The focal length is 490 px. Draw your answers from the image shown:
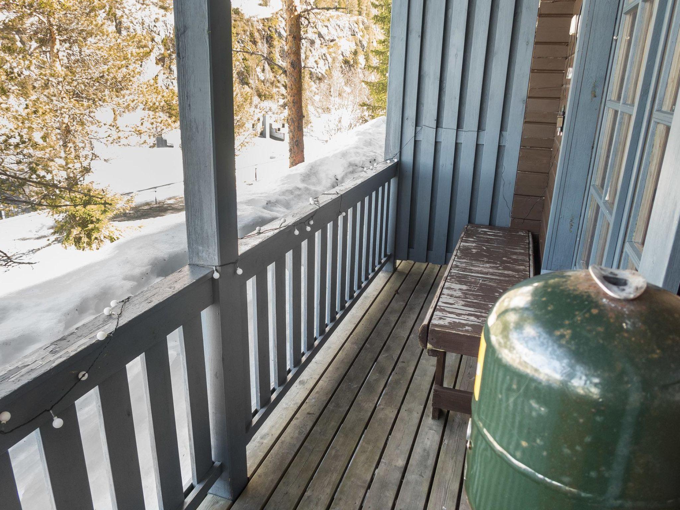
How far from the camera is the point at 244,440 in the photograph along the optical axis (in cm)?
195

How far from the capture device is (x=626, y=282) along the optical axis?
0.82 metres

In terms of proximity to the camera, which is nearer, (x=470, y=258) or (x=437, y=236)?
(x=470, y=258)

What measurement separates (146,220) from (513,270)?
125 inches

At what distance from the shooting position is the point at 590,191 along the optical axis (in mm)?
2469

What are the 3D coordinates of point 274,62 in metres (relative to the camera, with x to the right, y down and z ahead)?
(-0.99, -2.93, 7.51)

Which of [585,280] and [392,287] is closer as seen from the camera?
[585,280]

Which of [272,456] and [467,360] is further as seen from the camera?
[467,360]

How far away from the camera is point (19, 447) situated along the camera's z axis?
2.57 metres

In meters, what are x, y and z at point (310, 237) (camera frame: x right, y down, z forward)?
(-0.15, -0.09, 2.53)

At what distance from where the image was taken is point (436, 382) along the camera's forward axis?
2.33 meters

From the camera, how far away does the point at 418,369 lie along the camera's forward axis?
9.39 feet

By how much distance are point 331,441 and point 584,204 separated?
178cm

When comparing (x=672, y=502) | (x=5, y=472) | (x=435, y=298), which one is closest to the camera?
(x=672, y=502)

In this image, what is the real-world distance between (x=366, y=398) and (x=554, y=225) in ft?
4.64

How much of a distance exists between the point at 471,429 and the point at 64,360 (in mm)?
903

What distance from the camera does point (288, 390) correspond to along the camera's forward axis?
2.50m

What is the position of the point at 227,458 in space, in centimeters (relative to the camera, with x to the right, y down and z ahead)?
(-42, 76, 185)

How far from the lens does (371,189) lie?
3.44m

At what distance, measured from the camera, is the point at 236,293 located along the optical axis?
178 cm

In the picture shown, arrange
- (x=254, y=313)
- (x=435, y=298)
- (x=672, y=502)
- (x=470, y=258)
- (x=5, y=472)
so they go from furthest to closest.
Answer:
(x=470, y=258) > (x=435, y=298) > (x=254, y=313) > (x=5, y=472) > (x=672, y=502)

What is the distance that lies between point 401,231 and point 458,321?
217 cm

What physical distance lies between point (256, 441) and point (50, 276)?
2142 mm
